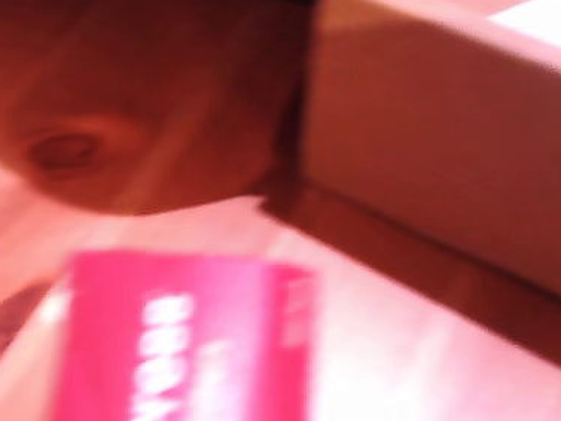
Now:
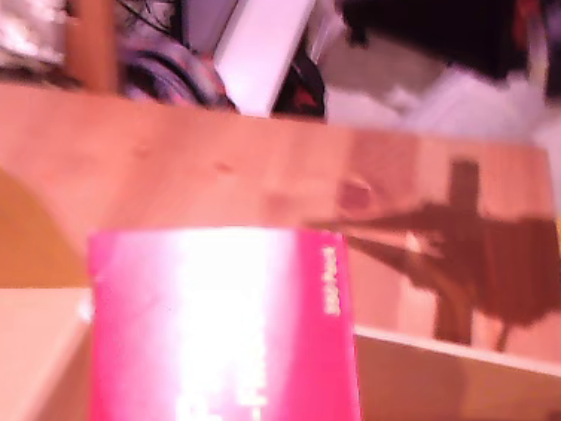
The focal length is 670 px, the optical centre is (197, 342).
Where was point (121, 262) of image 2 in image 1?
moved
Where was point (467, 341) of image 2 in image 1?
out of view
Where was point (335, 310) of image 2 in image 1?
moved
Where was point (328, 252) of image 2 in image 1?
moved
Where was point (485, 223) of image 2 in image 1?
out of view
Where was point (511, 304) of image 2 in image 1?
out of view
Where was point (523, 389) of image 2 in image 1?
out of view
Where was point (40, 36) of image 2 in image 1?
out of view
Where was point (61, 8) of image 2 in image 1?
out of view
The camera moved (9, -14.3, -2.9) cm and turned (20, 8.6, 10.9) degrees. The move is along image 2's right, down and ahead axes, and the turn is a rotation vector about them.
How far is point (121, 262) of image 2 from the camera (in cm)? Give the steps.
Same point in image 1: it moved, so can't triangulate
Depth by eye: about 9.2 cm
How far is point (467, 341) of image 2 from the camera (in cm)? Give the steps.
Same point in image 1: out of view, so can't triangulate
Depth by eye: about 35.8 cm
